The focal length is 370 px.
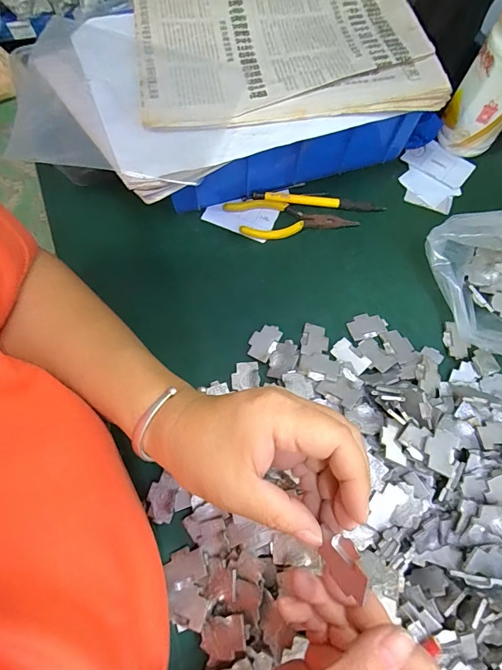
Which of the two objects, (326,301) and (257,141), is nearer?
(257,141)

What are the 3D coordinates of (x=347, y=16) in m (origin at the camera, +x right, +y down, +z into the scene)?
(0.094, -0.311, 0.364)

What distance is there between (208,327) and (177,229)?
0.117 metres

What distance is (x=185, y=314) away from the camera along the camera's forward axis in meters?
0.384

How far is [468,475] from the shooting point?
0.295m

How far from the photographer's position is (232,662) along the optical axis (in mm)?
253

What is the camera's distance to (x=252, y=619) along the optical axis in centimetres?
25.9

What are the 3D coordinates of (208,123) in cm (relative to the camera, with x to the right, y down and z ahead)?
(-3.6, -18.2, 32.2)

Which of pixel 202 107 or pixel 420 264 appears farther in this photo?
pixel 420 264

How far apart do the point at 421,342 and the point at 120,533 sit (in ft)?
0.984

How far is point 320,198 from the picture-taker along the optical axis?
1.327ft

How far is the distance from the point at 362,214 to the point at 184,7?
0.872ft

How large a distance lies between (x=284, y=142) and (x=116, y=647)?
35.9 cm

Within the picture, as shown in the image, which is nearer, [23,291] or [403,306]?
[23,291]

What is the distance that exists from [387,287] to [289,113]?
188 millimetres

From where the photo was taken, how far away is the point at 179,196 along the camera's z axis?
377 mm

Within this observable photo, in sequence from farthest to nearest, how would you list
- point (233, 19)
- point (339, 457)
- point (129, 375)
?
point (233, 19), point (129, 375), point (339, 457)

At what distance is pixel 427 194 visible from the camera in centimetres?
42.0

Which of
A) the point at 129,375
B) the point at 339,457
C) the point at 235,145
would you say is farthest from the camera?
the point at 235,145

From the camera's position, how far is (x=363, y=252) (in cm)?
39.7

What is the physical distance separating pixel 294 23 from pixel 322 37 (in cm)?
3.4

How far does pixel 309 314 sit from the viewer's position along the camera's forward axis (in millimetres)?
364

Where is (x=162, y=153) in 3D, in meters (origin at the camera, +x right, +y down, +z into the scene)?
(-0.075, -0.154, 0.316)
